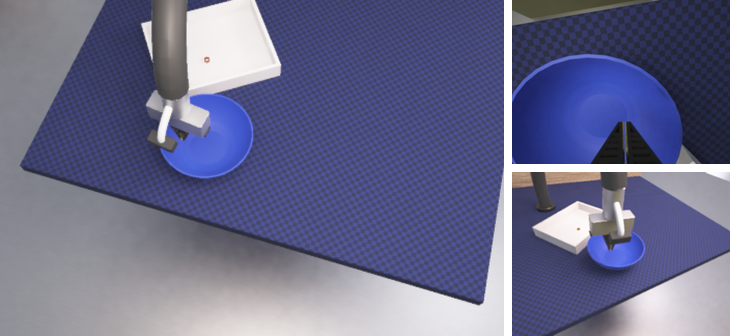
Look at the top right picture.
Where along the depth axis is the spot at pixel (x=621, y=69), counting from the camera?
4.8 inches.
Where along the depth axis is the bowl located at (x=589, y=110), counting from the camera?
6.7 inches.
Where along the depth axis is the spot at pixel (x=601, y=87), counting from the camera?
6.3 inches.
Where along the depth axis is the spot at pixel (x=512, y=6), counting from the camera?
26.2 inches.
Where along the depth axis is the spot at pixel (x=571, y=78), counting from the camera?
5.4 inches.
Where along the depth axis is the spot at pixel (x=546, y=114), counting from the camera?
5.8 inches.
